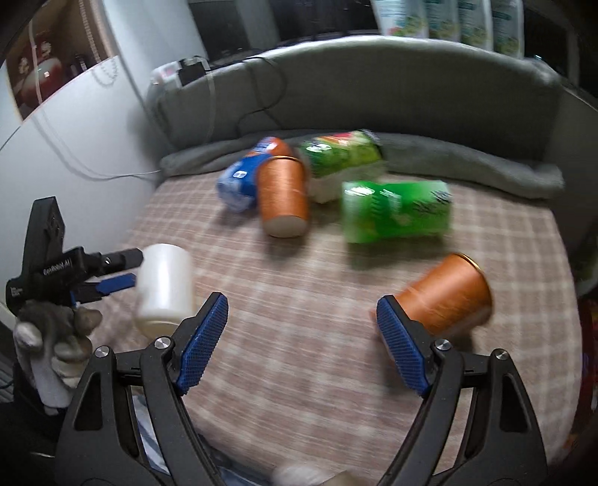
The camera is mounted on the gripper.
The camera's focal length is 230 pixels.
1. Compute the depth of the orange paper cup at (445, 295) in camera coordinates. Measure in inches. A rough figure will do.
5
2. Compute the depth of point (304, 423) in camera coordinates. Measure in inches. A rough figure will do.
6
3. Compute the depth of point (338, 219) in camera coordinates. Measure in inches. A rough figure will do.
11
